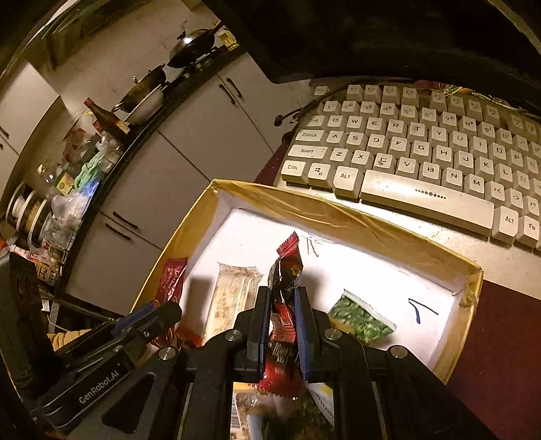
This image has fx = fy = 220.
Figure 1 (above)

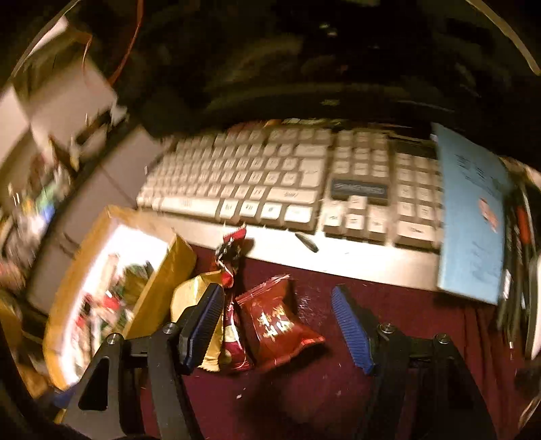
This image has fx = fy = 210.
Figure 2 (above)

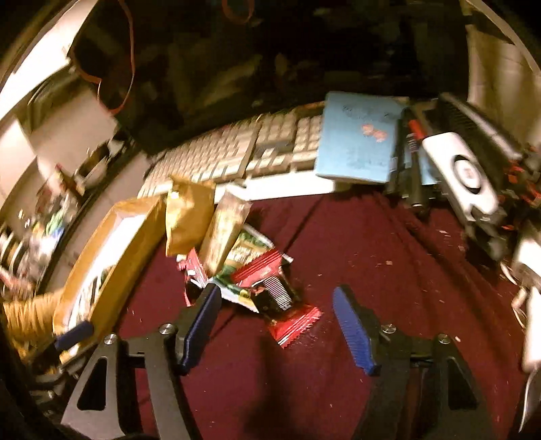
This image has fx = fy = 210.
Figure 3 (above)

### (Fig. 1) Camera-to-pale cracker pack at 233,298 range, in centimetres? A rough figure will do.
16 centimetres

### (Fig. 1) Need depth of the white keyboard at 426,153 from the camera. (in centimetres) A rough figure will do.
13 centimetres

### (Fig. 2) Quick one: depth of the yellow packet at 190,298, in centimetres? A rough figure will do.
14 centimetres

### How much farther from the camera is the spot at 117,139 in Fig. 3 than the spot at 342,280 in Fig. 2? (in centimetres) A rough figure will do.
92 centimetres

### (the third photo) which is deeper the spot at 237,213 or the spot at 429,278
the spot at 237,213

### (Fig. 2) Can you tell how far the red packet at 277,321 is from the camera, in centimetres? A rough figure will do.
13 centimetres

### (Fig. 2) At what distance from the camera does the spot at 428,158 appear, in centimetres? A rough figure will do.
16 centimetres

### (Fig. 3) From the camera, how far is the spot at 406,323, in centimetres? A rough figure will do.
11 centimetres

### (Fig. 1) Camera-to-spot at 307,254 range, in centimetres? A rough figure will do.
17 centimetres

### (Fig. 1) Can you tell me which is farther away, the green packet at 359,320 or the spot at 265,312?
the green packet at 359,320

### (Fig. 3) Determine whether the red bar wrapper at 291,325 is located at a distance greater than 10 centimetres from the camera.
yes

